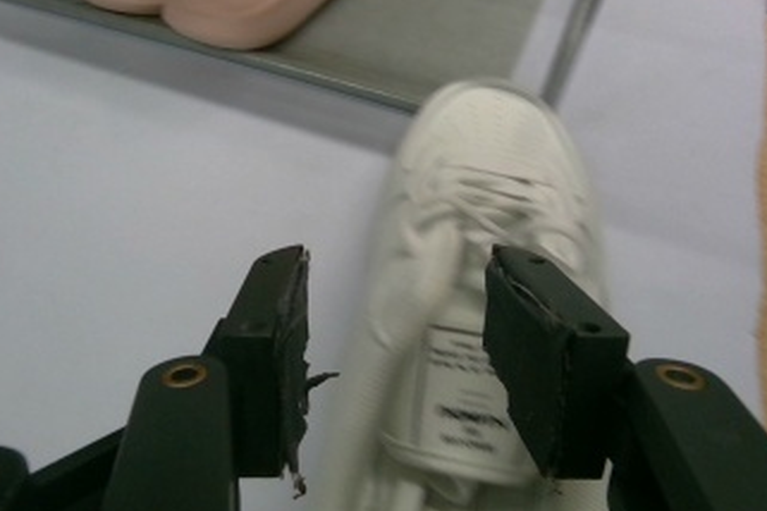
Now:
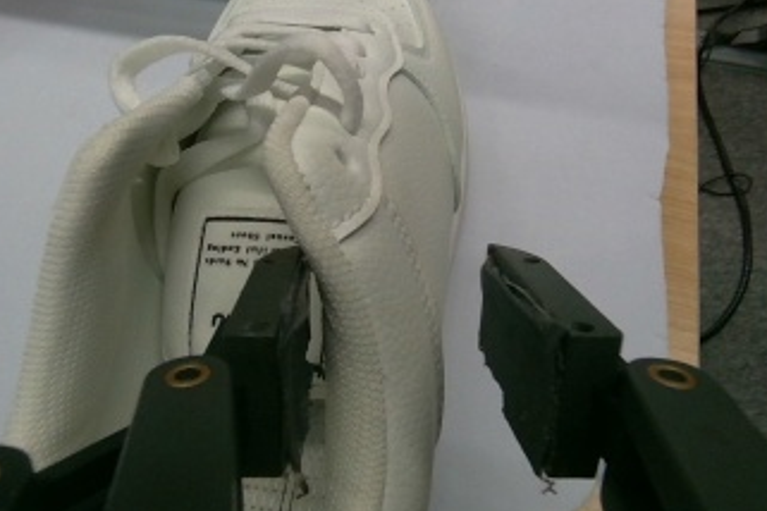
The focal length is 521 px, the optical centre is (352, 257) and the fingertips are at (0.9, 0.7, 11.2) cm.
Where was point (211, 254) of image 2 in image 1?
[434, 356]
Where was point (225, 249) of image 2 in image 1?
[446, 354]
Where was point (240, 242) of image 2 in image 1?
[458, 350]
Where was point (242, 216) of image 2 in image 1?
[458, 328]
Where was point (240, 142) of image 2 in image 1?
[462, 269]
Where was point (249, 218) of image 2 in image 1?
[464, 331]
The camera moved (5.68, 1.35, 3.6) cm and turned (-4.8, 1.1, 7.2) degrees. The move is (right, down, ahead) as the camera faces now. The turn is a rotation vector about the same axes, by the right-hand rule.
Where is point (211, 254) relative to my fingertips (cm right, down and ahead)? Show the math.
Same point in image 1: (434, 356)
Lens distortion: small
With the camera's turn undone = (434, 356) rotated by (4.8, -1.1, -7.2) degrees = (432, 301)
Disparity in x = 432 - 211 = 221 px
Pixels from centre = 432 - 352 = 80 px
Depth = (focal length * move right - pixels from centre * move ahead) / disparity = (521 * 5.68 - 80 * 3.6) / 221 = (2959.28 - 288) / 221 = 2671.28 / 221 = 12.1 cm
Right of the camera = (x - centre x) * depth / focal length = (211 - 352) * 12.1 / 521 = -3.3 cm
Down from the camera = (y - centre y) * depth / focal length = (254 - 257) * 12.1 / 521 = -0.1 cm
Offset = (right, down, depth) - fingertips = (-3.3, -0.1, 12.1) - (0.9, 0.7, 11.2) = (-4.2, -0.8, 0.9) cm
Between the fingers? maybe
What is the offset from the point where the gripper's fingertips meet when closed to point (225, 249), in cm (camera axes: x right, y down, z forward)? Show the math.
Same point in image 1: (446, 354)
Lens distortion: small
With the camera's turn undone = (446, 354) rotated by (4.8, -1.1, -7.2) degrees = (443, 298)
Disparity in x = 443 - 225 = 218 px
Pixels from centre = 443 - 352 = 91 px
Depth = (focal length * move right - pixels from centre * move ahead) / disparity = (521 * 5.68 - 91 * 3.6) / 218 = (2959.28 - 327.6) / 218 = 2631.68 / 218 = 12.1 cm
Right of the camera = (x - centre x) * depth / focal length = (225 - 352) * 12.1 / 521 = -2.9 cm
Down from the camera = (y - centre y) * depth / focal length = (249 - 257) * 12.1 / 521 = -0.2 cm
Offset = (right, down, depth) - fingertips = (-2.9, -0.2, 12.1) - (0.9, 0.7, 11.2) = (-3.8, -0.9, 0.9) cm
Between the fingers? maybe
